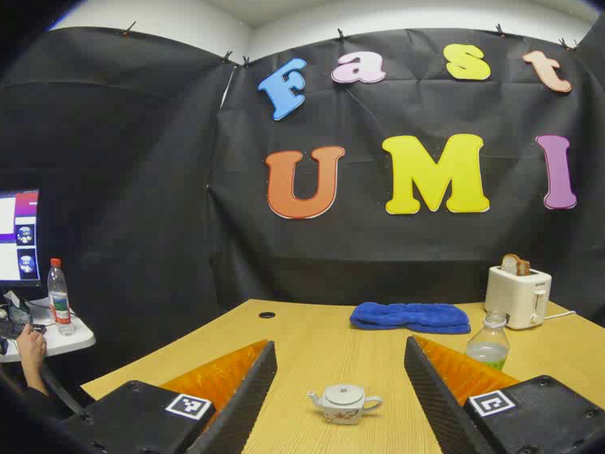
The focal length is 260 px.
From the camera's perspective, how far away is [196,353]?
47.7cm

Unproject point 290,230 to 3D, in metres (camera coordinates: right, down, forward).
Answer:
(-0.042, 0.012, 0.894)

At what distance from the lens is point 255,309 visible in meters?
0.800

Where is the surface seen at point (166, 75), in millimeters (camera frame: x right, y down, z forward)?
(-653, -783, 861)

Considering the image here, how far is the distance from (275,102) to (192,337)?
1048 millimetres

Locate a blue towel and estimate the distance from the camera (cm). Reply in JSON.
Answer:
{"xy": [410, 316], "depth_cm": 57.7}

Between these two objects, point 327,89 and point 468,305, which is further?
point 327,89

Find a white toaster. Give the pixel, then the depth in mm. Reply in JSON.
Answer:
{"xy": [518, 296], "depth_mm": 416}

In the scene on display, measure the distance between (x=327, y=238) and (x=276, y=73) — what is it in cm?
92.6

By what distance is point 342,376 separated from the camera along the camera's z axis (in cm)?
39.4

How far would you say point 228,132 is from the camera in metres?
1.038

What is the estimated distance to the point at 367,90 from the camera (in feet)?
2.701

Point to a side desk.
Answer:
[57, 337]

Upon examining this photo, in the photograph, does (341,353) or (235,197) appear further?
(235,197)

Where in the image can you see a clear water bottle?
(489, 342)

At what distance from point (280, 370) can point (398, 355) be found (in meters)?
0.246

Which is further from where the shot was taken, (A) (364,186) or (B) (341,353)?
(A) (364,186)

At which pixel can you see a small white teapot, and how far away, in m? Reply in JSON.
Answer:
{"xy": [345, 404], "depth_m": 0.237}

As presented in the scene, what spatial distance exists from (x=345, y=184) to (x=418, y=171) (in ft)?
0.797

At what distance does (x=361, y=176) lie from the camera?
813mm

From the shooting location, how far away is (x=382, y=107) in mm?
798

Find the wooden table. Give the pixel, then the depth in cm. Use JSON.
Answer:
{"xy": [322, 337], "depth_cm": 58.0}

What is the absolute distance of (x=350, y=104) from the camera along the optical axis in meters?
0.857
